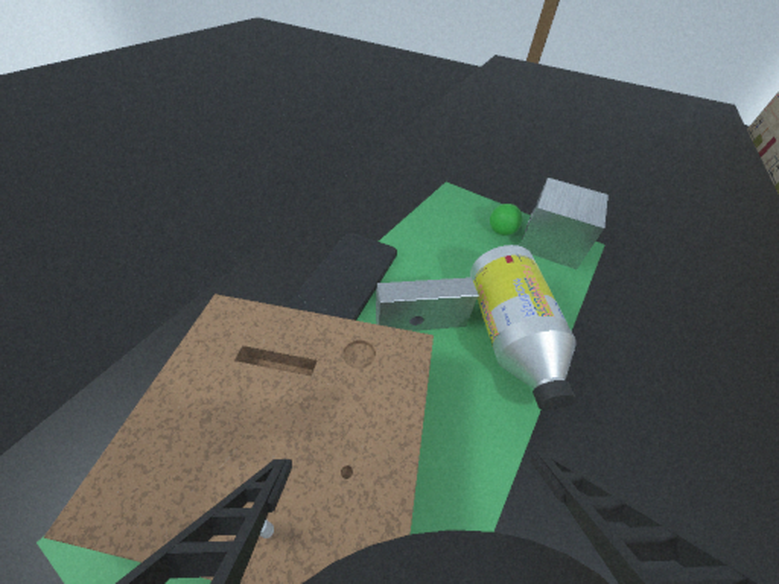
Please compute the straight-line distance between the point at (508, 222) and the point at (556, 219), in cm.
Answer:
5.8
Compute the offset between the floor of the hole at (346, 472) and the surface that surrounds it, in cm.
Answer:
0.5
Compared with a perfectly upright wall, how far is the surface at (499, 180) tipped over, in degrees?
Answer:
90
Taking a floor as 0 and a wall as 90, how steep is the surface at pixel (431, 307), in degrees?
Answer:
89
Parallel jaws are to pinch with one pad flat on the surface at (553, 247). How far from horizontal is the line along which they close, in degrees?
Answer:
0
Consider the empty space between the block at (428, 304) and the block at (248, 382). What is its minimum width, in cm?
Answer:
2.5
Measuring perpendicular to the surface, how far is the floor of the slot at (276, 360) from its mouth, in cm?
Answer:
1.9
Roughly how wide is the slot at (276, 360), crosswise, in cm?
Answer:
1.5
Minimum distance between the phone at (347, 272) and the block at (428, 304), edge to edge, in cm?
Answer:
1.5
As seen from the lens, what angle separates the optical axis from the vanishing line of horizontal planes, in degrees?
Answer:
48
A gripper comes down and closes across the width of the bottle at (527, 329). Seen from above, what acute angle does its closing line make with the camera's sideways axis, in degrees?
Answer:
9
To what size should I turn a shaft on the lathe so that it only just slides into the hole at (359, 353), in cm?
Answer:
2.7
